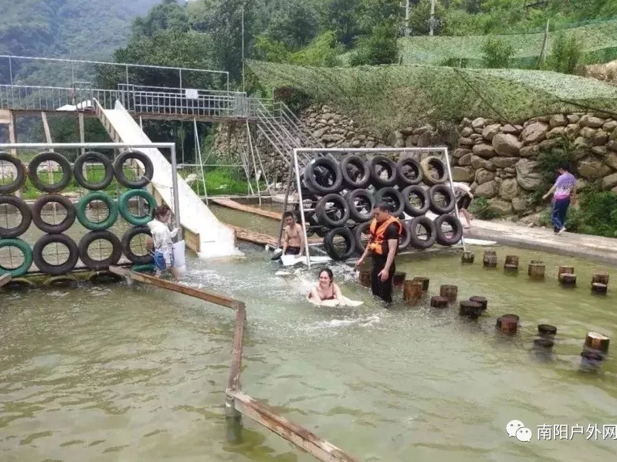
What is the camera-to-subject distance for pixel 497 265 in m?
9.57

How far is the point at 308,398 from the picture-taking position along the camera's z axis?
4.68m

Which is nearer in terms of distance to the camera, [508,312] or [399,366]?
[399,366]

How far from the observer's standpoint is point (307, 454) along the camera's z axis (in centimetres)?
387

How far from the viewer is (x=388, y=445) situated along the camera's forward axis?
157 inches

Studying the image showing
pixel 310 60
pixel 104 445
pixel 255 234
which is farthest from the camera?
pixel 310 60

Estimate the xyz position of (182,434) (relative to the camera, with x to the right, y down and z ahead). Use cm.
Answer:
(-99, 159, 409)

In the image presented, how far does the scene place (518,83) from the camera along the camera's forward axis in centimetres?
1268

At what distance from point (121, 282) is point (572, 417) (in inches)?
260

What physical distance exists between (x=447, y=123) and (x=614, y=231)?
582 cm

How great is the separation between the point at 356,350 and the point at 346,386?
2.87ft

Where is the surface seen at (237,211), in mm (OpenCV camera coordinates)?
(-2306, -630, 16973)

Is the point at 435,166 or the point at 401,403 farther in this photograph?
the point at 435,166

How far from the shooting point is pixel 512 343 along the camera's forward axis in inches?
233

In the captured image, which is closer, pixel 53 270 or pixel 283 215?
pixel 53 270

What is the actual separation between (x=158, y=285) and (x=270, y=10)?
131 ft

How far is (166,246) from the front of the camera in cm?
831

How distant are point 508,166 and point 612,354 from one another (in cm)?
872

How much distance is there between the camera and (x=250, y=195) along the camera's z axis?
63.7 ft

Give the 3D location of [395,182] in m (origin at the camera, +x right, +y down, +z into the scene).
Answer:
(1.71, -0.96, 10.29)

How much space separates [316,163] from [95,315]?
15.9ft

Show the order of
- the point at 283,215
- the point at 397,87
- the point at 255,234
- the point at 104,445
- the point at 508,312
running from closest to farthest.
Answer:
1. the point at 104,445
2. the point at 508,312
3. the point at 283,215
4. the point at 255,234
5. the point at 397,87

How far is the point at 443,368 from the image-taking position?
5268mm
